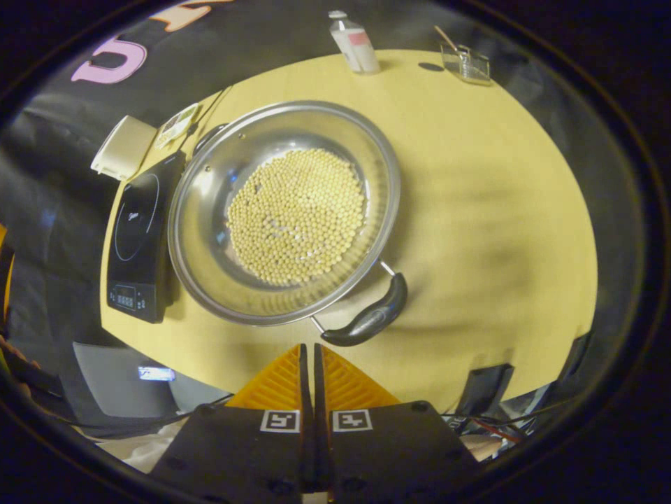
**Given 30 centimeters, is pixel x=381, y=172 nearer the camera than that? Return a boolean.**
True

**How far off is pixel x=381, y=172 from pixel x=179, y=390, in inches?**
The Euclidean distance from pixel x=179, y=390 to pixel x=381, y=172 measures 53.7 inches.

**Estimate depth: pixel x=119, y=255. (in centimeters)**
Pixel x=119, y=255 appears at a camera distance of 30.1 centimeters.

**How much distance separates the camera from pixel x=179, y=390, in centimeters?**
Pixel x=179, y=390 sits 74.7 centimeters from the camera.

